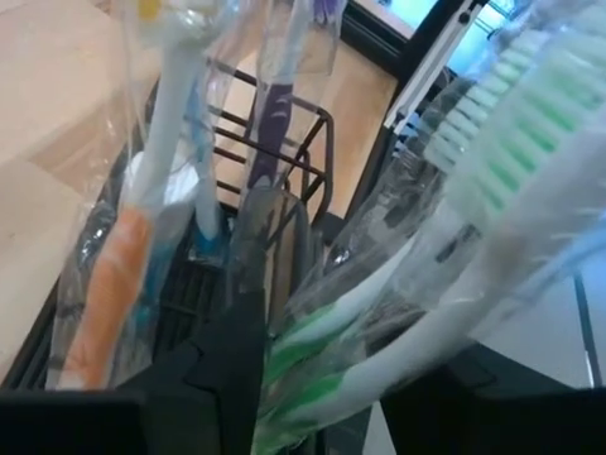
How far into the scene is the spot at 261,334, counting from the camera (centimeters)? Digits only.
8.6
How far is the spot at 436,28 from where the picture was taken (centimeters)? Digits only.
44.5
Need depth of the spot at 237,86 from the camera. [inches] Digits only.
13.5
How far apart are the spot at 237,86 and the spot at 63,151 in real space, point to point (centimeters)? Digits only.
15.9
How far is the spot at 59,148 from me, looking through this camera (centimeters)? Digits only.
22.9
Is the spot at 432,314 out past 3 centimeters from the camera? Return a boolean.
true
